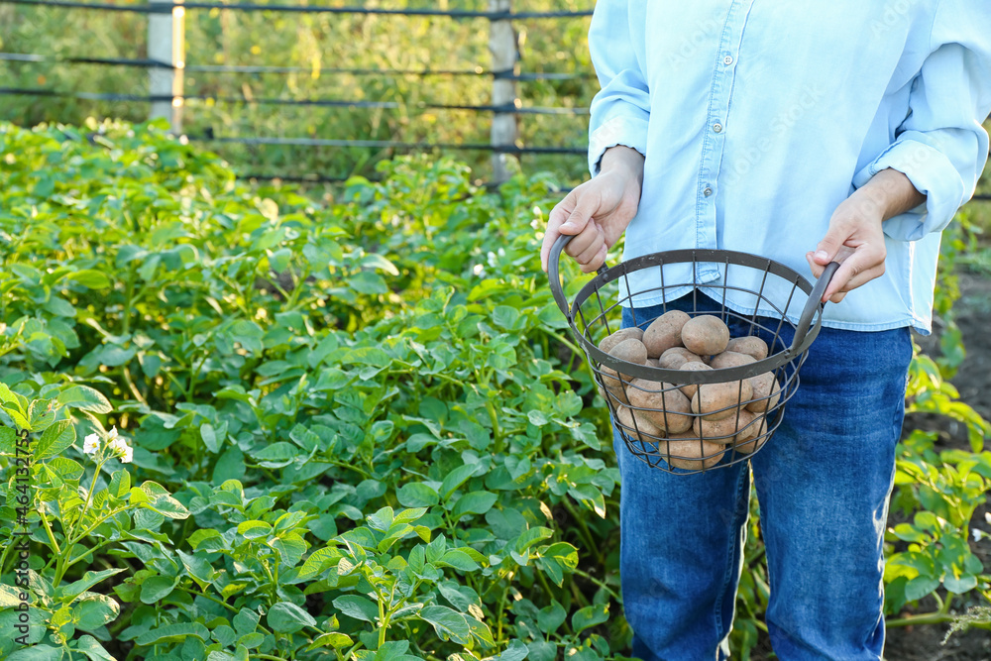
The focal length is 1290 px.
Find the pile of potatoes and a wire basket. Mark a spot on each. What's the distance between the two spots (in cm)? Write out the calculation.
Pile of potatoes: at (690, 403), depth ≈ 146.5 cm
Wire basket: at (669, 387), depth ≈ 146.1 cm
Difference across the image ≈ 3.0 cm
Depth difference = 146.5 - 146.1 = 0.4 cm
Total distance = sqrt(difference across the image^2 + depth difference^2) = sqrt(3.0^2 + 0.4^2) = 3.0 cm
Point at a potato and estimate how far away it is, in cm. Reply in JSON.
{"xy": [660, 404], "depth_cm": 146.2}
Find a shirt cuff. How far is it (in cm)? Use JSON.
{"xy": [925, 181], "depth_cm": 145.4}
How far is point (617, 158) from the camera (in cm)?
165.9
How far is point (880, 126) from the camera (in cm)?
155.2
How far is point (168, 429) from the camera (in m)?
1.981
